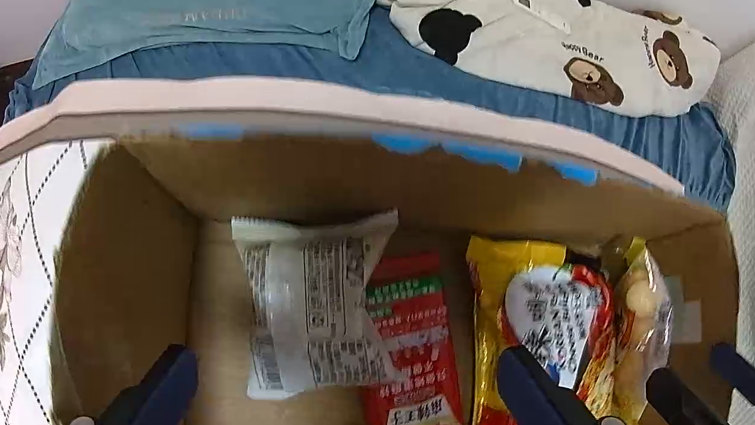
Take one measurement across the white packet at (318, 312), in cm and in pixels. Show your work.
Real size: about 7.4 cm
Edge pixels: (314, 226), (323, 386)
Apparent size = sqrt((323 - 314)^2 + (386 - 226)^2) = 160 px
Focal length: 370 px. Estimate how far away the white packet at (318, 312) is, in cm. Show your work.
Depth = focal length * real size / apparent size = 370 * 7.4 / 160 = 17.1 cm
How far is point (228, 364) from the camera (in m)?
0.185
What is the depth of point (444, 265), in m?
0.208
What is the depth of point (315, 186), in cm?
13.8
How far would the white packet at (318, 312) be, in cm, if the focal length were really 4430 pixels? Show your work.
Depth = focal length * real size / apparent size = 4430 * 7.4 / 160 = 204.9 cm
